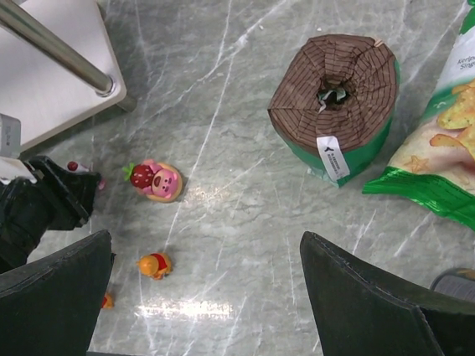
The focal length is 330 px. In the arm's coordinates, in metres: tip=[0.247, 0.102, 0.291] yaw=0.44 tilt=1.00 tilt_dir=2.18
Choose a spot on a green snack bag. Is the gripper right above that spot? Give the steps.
Green snack bag: at (433, 171)
Where the gripper would land: (272, 236)
Error right in the picture ~ 0.164 m
Error up in the picture ~ 0.063 m
Picture right, in the arm's axes = (cos(yaw), sin(yaw)) = (cos(0.44), sin(0.44)) = (0.905, 0.426)
Picture up, in the arm's axes = (-sin(yaw), cos(yaw)) = (-0.426, 0.905)
Move = error right * picture right + error up * picture up = 0.164 * (0.905, 0.426) + 0.063 * (-0.426, 0.905) = (0.122, 0.127) m
Target = tip + move = (0.247, 0.102) + (0.122, 0.127) = (0.369, 0.229) m
Length of the move = sqrt(0.122**2 + 0.127**2) = 0.176 m
Lined up (within 0.02 m)? 0.176 >= 0.02, so no
